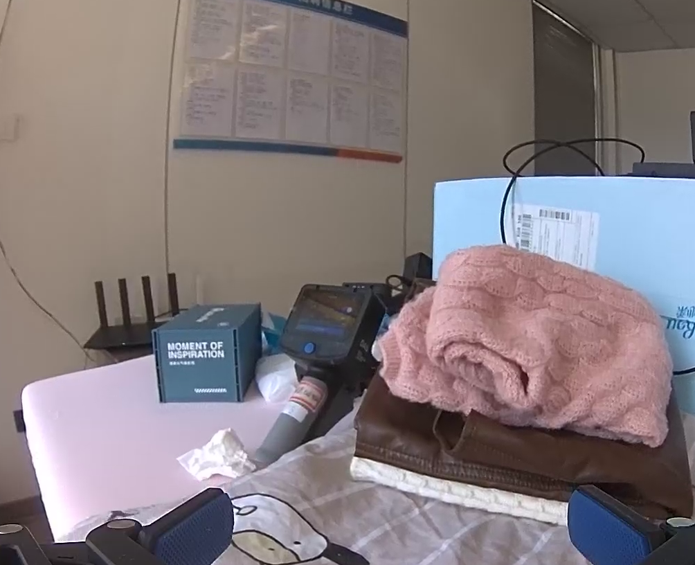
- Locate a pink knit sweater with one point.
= (x=539, y=346)
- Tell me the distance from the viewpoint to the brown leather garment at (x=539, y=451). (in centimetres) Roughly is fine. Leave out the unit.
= 30
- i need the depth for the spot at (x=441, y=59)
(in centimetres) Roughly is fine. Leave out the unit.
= 253
